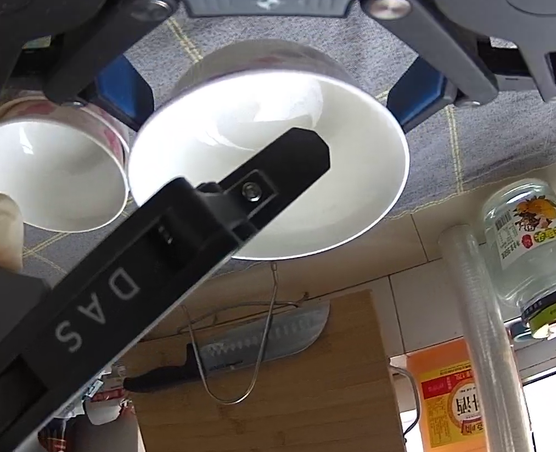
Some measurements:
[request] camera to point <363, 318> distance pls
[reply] 41.5 centimeters
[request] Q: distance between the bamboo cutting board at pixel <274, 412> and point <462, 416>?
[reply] 21.7 centimeters
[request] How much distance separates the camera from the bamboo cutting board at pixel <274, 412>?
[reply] 43.5 centimeters
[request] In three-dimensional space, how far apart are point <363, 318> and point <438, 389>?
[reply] 13.5 centimeters
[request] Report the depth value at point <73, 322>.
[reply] 6.5 centimeters
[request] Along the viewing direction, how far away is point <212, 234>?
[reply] 7.2 centimeters
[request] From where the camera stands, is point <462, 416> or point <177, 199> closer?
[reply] Point <177, 199>
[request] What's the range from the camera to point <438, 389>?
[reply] 42.5 centimeters
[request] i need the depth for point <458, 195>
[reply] 39.1 centimeters
